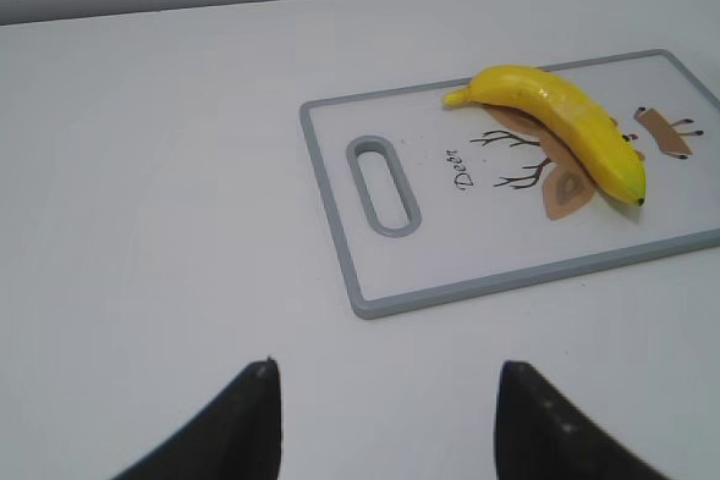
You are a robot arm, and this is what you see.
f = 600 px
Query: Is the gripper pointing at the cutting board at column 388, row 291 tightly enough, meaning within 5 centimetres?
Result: no
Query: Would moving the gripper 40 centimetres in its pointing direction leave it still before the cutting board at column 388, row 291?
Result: no
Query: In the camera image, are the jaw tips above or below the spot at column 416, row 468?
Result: above
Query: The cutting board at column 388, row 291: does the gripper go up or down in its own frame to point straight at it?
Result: down
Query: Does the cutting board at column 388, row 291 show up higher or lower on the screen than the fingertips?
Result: higher
